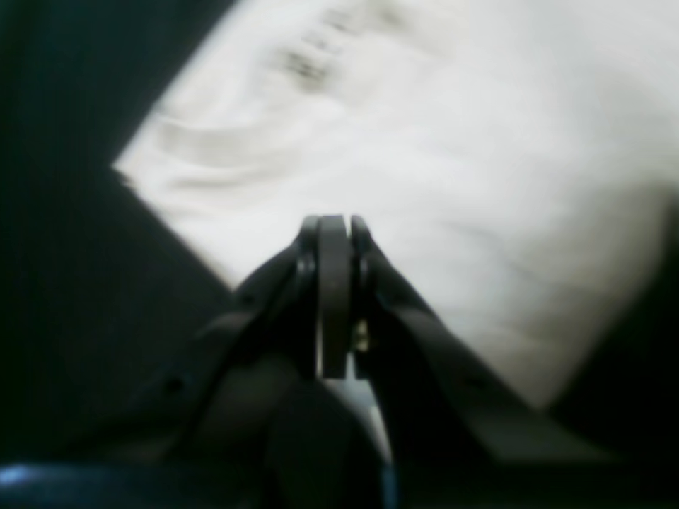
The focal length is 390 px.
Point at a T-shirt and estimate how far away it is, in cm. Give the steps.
Position in the image: (436, 141)
Edges: (203, 43), (671, 224)
Size in the image = √((671 - 203)² + (224 - 43)²) = 502 px
Real size ≈ 23.8 cm
Distance = focal length · real size / size in the image = 390 · 23.8 / 502 = 18.5 cm
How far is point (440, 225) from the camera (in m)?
0.166
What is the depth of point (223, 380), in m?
0.065
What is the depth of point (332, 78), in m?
0.190
